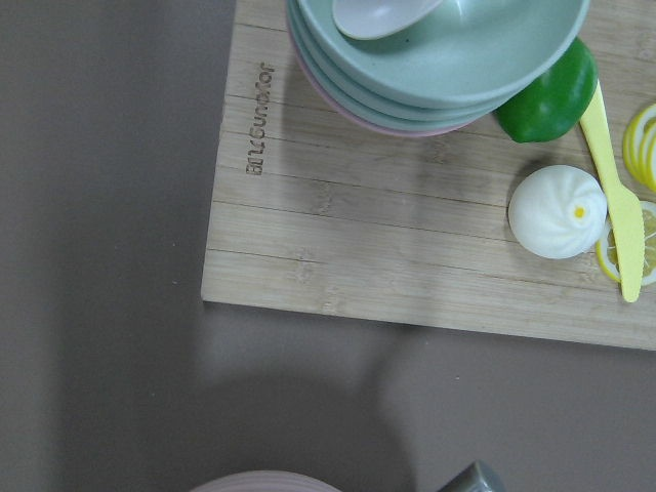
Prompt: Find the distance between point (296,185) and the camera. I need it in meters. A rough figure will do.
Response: Approximately 0.30 meters.

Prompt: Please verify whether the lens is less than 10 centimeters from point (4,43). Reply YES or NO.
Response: NO

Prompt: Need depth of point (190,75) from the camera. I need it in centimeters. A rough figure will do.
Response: 31 centimeters, roughly.

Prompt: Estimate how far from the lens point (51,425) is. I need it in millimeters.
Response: Close to 309 millimeters.

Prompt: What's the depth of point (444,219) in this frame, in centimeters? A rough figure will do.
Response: The depth is 31 centimeters.

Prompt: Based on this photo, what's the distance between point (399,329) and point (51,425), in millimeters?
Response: It's about 238 millimeters.

